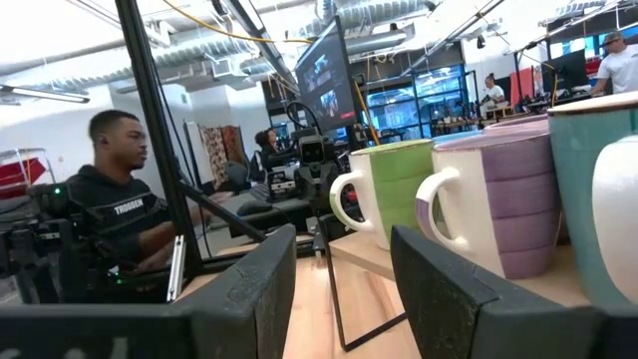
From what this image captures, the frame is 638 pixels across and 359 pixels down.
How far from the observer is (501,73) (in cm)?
481.6

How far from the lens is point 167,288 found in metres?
0.749

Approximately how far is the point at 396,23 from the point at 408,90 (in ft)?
3.280

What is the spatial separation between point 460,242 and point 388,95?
5.207 m

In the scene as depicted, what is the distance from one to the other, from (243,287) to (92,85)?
5328 mm

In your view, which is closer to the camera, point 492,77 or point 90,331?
point 90,331

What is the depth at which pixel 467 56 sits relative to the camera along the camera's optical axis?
4859 millimetres

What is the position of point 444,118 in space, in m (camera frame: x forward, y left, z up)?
(5.117, -2.032, 1.009)

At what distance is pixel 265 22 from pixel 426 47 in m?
2.567

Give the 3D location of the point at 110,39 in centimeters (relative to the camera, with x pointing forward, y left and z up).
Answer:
(377.4, 243.0, 167.9)

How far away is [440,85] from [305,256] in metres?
5.019

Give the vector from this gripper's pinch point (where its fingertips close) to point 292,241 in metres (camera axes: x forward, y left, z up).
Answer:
(-0.014, 0.018, 0.001)

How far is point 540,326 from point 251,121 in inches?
201.16

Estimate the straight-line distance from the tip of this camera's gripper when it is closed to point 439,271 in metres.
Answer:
0.039

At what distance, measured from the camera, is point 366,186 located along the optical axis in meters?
0.319

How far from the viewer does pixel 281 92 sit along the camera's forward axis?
4.943m

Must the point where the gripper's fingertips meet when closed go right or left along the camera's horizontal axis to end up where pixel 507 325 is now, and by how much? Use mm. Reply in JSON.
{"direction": "right", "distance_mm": 21}

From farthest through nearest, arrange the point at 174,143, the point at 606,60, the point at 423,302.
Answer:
the point at 606,60, the point at 174,143, the point at 423,302

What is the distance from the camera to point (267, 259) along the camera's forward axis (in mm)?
78

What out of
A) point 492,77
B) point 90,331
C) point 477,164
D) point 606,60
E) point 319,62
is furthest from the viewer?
point 492,77

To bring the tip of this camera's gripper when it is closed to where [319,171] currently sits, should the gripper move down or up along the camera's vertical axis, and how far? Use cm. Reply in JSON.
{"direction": "up", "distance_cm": 3.9}

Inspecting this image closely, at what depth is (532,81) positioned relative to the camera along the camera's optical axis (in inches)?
171.36

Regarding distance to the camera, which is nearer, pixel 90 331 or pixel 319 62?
pixel 90 331

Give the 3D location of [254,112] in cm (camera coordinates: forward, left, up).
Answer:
(495.6, 94.3, 106.6)

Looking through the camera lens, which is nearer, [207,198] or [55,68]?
[207,198]

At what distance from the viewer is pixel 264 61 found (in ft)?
16.013

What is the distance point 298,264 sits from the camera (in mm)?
736
